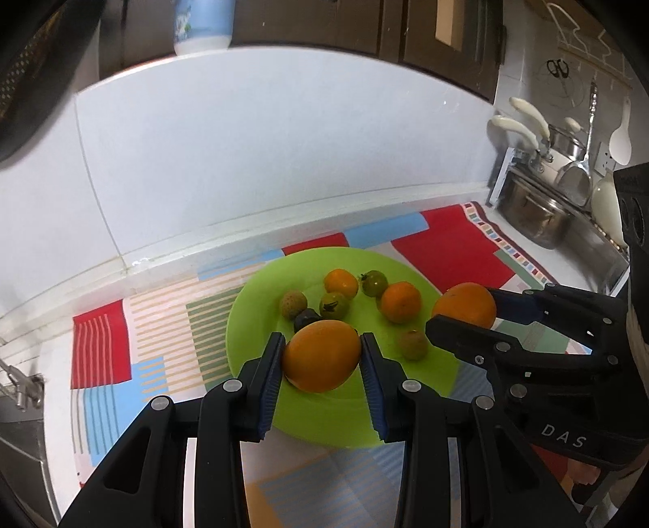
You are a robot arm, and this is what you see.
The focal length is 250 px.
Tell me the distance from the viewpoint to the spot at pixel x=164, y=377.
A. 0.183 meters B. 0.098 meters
A.
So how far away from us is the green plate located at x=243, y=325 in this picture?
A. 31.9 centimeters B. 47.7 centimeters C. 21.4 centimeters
C.
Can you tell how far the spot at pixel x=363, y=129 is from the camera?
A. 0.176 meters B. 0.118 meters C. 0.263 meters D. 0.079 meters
C.
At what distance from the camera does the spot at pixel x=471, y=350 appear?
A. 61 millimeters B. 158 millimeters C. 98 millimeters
C.
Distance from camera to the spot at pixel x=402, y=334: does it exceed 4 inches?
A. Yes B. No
A.
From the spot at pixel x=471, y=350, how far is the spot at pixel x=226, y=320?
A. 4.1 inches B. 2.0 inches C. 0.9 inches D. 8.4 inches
D.
